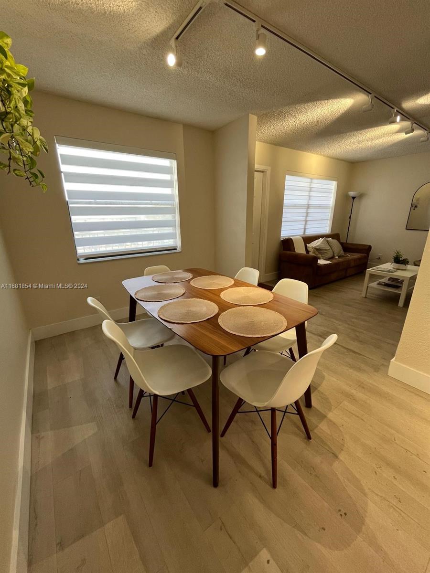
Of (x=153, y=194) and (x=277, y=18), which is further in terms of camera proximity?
(x=153, y=194)

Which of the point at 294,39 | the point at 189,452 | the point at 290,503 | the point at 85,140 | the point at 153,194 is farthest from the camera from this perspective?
the point at 153,194

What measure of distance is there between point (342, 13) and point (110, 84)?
186 centimetres

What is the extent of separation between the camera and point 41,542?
3.22ft

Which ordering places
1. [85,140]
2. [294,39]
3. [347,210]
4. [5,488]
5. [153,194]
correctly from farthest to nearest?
1. [347,210]
2. [153,194]
3. [85,140]
4. [294,39]
5. [5,488]

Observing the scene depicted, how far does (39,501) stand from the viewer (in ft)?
3.71

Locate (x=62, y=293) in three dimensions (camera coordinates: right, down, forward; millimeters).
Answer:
(-1790, 81, 2623)

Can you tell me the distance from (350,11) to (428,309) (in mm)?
2033

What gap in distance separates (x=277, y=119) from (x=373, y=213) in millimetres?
4131

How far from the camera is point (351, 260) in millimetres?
4691

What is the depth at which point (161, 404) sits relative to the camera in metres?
1.71

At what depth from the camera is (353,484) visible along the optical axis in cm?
118

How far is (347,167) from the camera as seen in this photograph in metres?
5.64

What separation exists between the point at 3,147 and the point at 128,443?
5.24 feet

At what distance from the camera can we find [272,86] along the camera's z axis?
7.04 feet

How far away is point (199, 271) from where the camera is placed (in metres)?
2.42

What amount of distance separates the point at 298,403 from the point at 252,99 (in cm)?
288

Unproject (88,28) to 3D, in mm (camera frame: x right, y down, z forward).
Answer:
(-808, -1651, 1430)

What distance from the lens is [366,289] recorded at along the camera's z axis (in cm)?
371

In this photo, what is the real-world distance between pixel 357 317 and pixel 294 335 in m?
1.89

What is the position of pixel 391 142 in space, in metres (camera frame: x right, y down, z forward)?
(3.16, -2.58, 4.00)

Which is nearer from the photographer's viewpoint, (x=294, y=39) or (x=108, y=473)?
(x=108, y=473)

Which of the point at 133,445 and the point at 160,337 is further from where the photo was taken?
the point at 160,337
